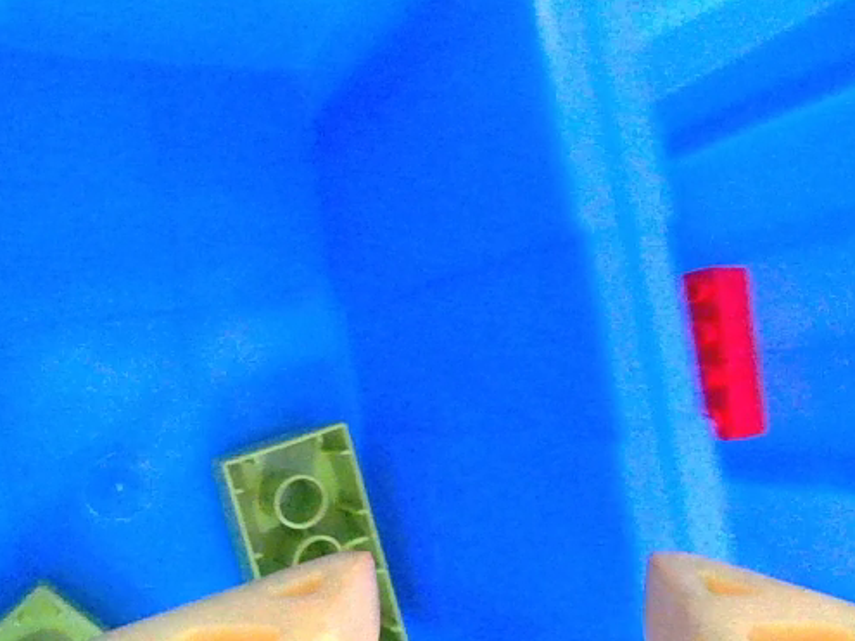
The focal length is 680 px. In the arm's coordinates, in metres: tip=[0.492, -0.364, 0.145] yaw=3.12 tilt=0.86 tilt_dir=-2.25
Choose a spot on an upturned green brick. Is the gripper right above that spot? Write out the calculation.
Upturned green brick: at (299, 512)
Going straight down, the gripper lands at: (284, 530)
Error right in the picture ≈ 0.004 m
Error up in the picture ≈ 0.004 m
Picture right, in the arm's axes = (cos(yaw), sin(yaw)) = (cos(3.12), sin(3.12)) = (-1.000, 0.022)
Picture up, in the arm's axes = (-sin(yaw), cos(yaw)) = (-0.022, -1.000)
Move = error right * picture right + error up * picture up = 0.004 * (-1.000, 0.022) + 0.004 * (-0.022, -1.000) = (-0.004, -0.004) m
Goal = tip + move = (0.492, -0.364) + (-0.004, -0.004) = (0.488, -0.368) m
Length of the move = sqrt((-0.004)^2 + (-0.004)^2) = 0.006 m
Lined up (within 0.02 m)? 0.006 < 0.02, so yes
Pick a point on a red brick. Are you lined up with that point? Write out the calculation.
Red brick: at (722, 353)
Going straight down, the gripper lands at: (284, 530)
Error right in the picture ≈ 0.152 m
Error up in the picture ≈ 0.055 m
Picture right, in the arm's axes = (cos(yaw), sin(yaw)) = (cos(3.12), sin(3.12)) = (-1.000, 0.022)
Picture up, in the arm's axes = (-sin(yaw), cos(yaw)) = (-0.022, -1.000)
Move = error right * picture right + error up * picture up = 0.152 * (-1.000, 0.022) + 0.055 * (-0.022, -1.000) = (-0.153, -0.052) m
Goal = tip + move = (0.492, -0.364) + (-0.153, -0.052) = (0.339, -0.416) m
Length of the move = sqrt((-0.153)^2 + (-0.052)^2) = 0.162 m
Lined up (within 0.02 m)? 0.162 >= 0.02, so no
